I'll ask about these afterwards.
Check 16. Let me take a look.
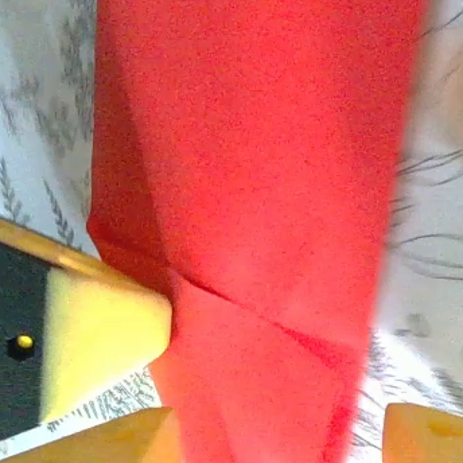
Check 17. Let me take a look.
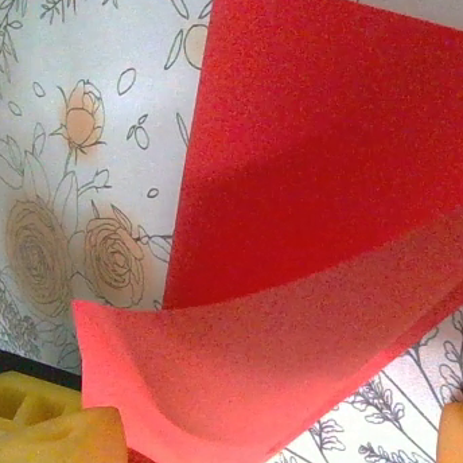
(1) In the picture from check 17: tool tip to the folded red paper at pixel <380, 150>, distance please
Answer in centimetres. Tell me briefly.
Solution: Something like 5.2 cm.
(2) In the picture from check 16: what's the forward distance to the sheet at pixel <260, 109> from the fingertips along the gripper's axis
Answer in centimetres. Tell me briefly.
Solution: Something like 4.8 cm.
